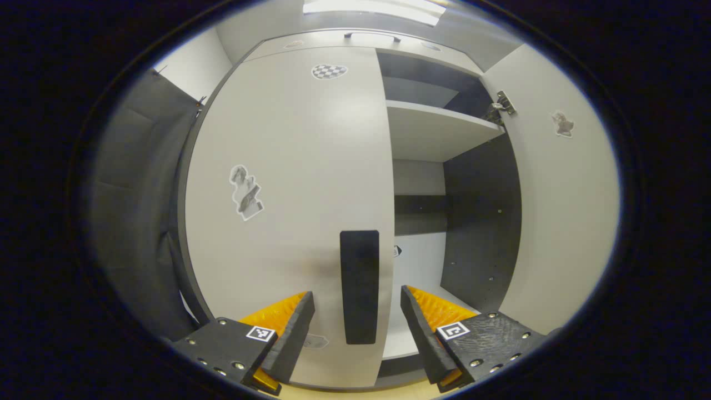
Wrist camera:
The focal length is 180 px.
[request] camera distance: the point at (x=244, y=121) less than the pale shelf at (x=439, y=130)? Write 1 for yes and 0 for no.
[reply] 1
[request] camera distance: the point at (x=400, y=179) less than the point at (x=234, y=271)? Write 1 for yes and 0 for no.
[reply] 0
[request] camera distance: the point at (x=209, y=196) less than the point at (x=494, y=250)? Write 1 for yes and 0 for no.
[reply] 1
